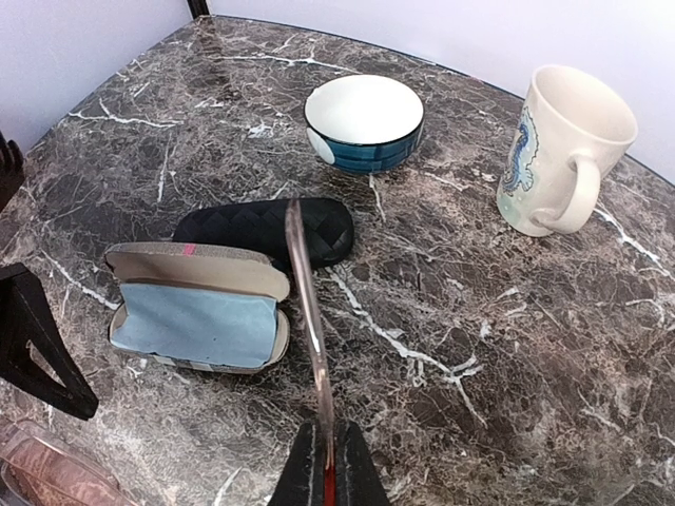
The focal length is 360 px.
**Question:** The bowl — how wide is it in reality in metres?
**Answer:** Approximately 0.102 m

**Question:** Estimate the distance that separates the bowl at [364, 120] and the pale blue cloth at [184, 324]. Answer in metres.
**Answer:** Approximately 0.250 m

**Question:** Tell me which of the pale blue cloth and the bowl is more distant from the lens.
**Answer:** The bowl

